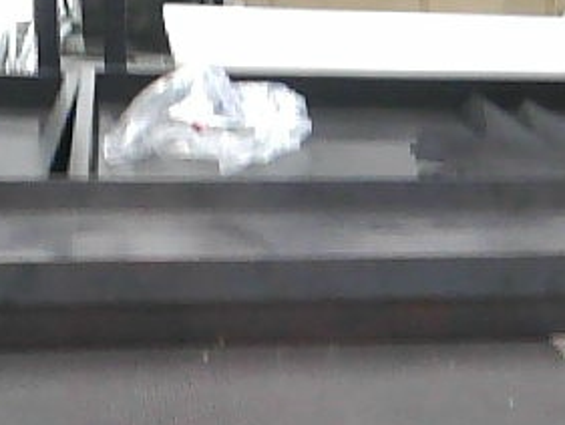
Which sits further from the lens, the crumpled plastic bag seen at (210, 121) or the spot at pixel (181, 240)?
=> The crumpled plastic bag seen at (210, 121).
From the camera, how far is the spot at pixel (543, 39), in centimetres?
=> Approx. 226.3cm.
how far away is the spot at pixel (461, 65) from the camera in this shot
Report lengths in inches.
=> Approx. 79.0in.
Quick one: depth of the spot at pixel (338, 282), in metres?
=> Approx. 0.787m.
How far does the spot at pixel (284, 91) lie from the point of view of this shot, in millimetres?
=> Approx. 1608mm.
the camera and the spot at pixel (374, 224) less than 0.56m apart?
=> No.
